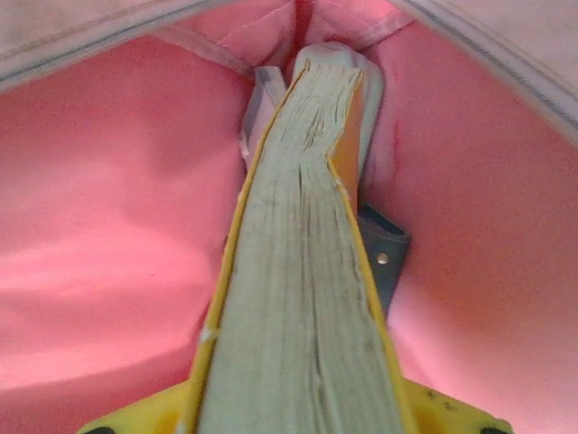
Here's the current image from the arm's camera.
1. From the camera, how far is the spot at pixel [276, 336] in centimetres?
6 cm
2. What distance is the spot at pixel [262, 264] from the camera at in centimetres?
7 cm
3. Depth reading at the spot at pixel [338, 336] in centimetres?
6 cm
4. So how far away from us is the spot at pixel [356, 422] in this picture in centimetres?
5 cm
5. So how far away from us is the spot at pixel [249, 327] in this picture in centimetres?
6 cm
6. distance from camera to the spot at pixel [305, 349] in centimetres?
6 cm
7. How far does the spot at pixel [262, 264] sit from the spot at pixel [356, 422] in centimetres?
3 cm
8. From the viewpoint of this shot, is the spot at pixel [275, 332] under 3.4 cm away?
nope
